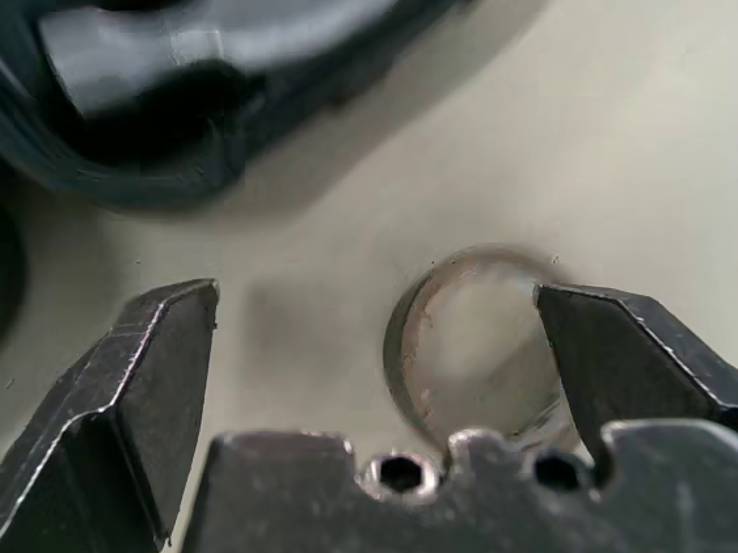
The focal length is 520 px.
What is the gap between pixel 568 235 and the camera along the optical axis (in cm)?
14.1

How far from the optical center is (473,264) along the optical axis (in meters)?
0.134

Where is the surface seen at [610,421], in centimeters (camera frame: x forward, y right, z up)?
(8.3, 3.8, -2.3)

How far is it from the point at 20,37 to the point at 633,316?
0.371 feet

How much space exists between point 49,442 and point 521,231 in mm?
117

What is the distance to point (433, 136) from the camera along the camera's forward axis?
0.140 m

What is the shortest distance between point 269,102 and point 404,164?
1.72 inches

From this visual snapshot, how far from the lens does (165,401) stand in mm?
71

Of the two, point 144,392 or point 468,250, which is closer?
point 144,392

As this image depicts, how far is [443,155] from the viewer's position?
13.9cm

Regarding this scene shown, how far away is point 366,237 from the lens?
0.130m

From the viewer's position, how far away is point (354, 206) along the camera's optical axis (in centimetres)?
13.1

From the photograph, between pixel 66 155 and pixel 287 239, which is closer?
pixel 66 155

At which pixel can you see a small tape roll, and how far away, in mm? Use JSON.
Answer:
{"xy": [476, 342], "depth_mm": 129}

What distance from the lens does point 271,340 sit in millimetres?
119

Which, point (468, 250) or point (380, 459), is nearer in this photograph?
point (380, 459)

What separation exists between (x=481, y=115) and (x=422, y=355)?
68 mm

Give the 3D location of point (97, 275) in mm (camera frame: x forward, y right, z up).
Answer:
(111, -60, 0)
